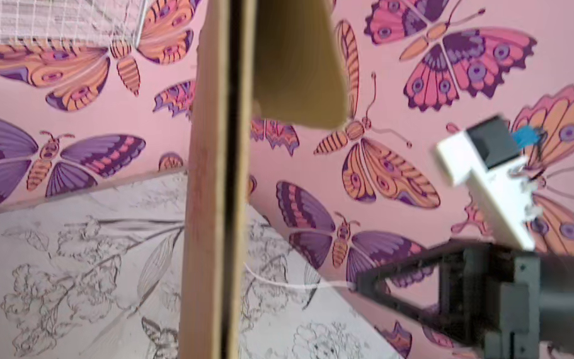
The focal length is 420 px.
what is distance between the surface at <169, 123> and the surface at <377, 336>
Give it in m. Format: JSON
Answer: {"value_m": 0.527}
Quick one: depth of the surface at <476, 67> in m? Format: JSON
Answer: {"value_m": 0.667}
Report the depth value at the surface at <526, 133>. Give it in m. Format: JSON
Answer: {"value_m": 0.646}
